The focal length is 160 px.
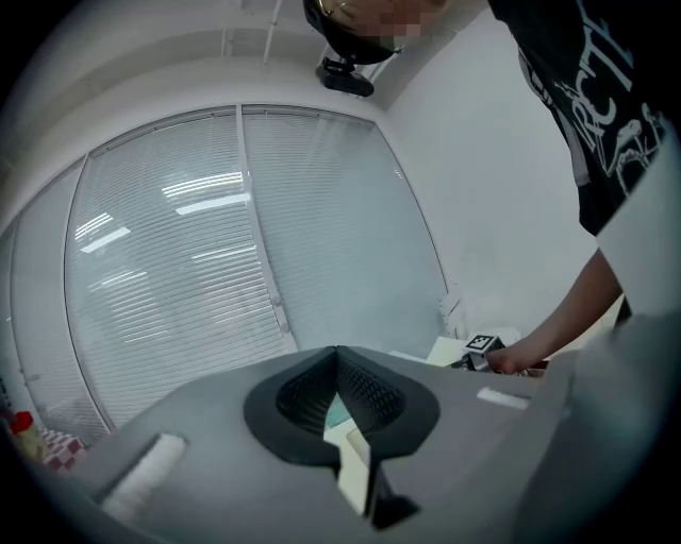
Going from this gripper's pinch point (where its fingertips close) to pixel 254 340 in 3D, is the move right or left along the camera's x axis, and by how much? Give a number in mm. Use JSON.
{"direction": "left", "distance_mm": 325}

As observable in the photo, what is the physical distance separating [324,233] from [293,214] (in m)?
0.165

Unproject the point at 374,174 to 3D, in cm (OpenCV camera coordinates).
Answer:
(22.3, -63.0, 94.1)

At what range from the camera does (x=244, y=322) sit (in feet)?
1.735

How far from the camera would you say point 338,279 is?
0.724 meters

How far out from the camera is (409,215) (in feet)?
3.308

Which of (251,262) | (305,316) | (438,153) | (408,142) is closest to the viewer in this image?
(251,262)

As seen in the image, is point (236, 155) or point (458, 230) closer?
point (236, 155)

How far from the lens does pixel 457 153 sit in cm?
83.8

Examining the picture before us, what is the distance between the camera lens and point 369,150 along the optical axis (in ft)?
3.216

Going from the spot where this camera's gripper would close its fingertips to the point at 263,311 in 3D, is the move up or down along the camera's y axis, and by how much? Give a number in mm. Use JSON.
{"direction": "down", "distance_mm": 101}

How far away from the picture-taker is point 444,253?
1.096m

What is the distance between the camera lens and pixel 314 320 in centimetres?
65.0

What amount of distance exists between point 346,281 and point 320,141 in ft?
2.806

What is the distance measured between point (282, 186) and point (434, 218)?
1081mm

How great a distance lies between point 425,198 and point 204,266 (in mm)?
1444

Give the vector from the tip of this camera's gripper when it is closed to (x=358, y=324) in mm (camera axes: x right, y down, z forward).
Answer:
(78, 197, 617)

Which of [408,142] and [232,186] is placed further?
[408,142]

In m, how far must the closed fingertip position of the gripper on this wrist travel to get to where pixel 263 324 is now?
0.556

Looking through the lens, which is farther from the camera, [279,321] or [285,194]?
[285,194]

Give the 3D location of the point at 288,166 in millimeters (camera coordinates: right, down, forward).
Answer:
(-257, -535, 711)

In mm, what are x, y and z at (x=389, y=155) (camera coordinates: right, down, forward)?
(392, -905, 1064)

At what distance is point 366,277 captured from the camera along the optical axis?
78.5 cm

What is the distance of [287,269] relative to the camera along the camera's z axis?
64.0cm

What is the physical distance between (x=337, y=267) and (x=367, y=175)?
640mm

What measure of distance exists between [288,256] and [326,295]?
9.07 inches

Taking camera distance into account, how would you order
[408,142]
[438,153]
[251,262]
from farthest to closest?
[408,142]
[438,153]
[251,262]
